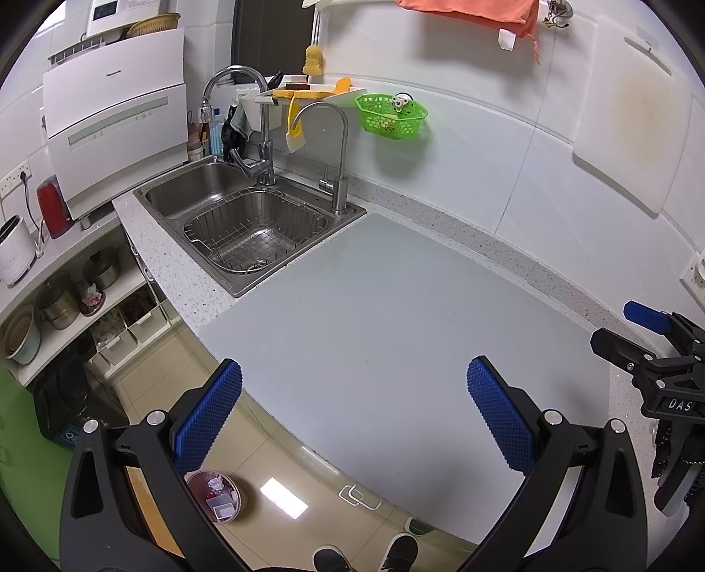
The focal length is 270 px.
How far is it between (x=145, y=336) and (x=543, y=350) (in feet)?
5.18

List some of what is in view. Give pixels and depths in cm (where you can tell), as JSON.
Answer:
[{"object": "small round bin", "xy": [215, 495], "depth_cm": 69.7}, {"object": "green basket", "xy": [391, 115], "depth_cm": 46.3}, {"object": "white cutting board", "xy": [635, 132]}, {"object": "pale grey mat", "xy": [397, 317], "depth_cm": 43.7}, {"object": "steel sink", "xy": [247, 220], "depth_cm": 75.6}]

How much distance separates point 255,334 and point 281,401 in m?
0.11

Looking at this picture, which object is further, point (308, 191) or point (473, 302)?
point (308, 191)

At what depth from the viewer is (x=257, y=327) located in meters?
0.39

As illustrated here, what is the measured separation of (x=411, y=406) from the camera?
330 mm

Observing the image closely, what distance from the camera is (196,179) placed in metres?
0.88

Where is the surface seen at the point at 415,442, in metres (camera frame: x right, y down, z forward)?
(0.080, 0.198, 0.294)

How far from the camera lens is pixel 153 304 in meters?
1.13

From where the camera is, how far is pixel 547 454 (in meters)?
0.05

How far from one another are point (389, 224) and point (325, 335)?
0.35 m

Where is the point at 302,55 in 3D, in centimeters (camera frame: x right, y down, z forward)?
(-13.6, -63.2, 53.6)

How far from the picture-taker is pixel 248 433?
3.159ft

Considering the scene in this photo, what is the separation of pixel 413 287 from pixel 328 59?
2.045ft

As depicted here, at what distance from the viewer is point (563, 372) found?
375mm

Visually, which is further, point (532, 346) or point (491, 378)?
point (532, 346)

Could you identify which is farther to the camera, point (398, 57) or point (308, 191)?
point (308, 191)

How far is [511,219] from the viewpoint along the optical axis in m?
0.51
